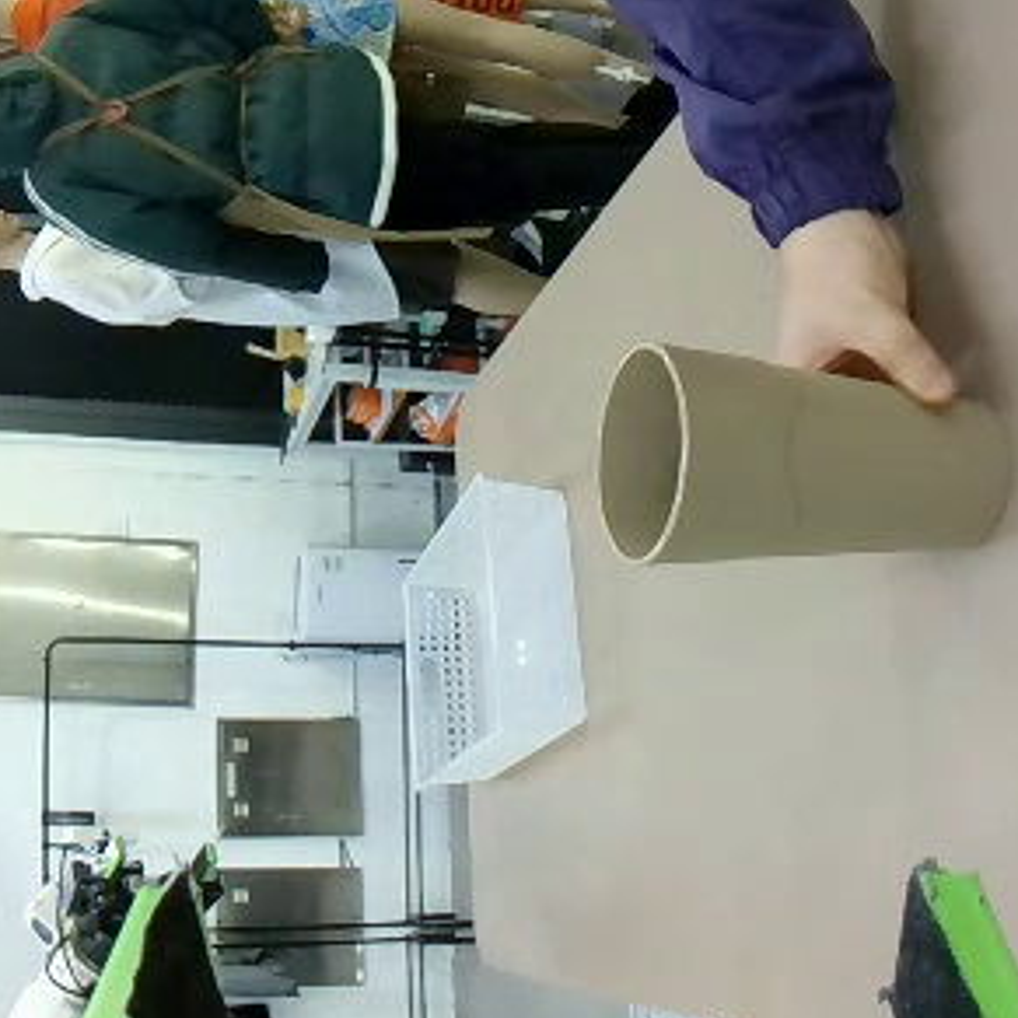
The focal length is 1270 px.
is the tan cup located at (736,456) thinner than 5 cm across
No.
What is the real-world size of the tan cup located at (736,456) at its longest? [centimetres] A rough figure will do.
~17 cm.
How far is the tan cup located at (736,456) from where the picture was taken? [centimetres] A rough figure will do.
~45 cm.
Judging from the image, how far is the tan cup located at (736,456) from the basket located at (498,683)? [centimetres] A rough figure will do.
~71 cm.
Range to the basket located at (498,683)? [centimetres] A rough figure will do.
~113 cm.
